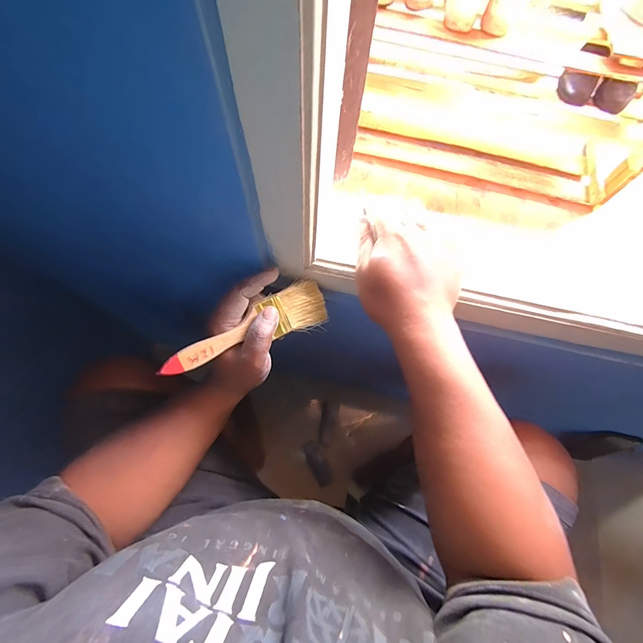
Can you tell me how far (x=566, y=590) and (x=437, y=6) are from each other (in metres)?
1.179

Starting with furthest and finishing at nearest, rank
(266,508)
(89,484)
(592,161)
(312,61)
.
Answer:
(592,161) → (266,508) → (89,484) → (312,61)

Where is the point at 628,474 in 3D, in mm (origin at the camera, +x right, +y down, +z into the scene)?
(766, 383, 792)

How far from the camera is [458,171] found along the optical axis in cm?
113.9

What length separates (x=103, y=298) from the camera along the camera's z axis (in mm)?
525

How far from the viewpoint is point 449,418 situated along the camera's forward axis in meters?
0.254

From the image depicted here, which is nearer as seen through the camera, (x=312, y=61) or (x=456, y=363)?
(x=312, y=61)

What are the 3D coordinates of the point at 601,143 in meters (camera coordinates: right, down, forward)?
(0.915, -0.583, 1.038)

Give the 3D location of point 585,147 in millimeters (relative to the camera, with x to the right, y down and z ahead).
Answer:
(890, -586, 1071)

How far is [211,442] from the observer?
359 millimetres

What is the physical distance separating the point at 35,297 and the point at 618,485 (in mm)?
1253

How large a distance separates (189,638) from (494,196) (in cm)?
130.8

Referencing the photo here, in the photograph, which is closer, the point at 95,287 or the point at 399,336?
the point at 399,336

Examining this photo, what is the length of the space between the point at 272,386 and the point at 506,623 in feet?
2.056

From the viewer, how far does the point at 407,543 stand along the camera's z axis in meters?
0.388

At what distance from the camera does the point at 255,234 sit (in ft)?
0.905

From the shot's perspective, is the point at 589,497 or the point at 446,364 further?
the point at 589,497

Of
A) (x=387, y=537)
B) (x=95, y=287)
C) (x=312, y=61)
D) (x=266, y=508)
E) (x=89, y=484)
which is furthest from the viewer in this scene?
(x=95, y=287)

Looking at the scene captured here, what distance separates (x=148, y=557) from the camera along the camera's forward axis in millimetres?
248

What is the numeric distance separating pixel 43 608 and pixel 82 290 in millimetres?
418

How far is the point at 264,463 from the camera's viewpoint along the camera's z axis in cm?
75.3

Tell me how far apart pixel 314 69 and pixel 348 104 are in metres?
0.151

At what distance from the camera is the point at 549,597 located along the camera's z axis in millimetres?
201
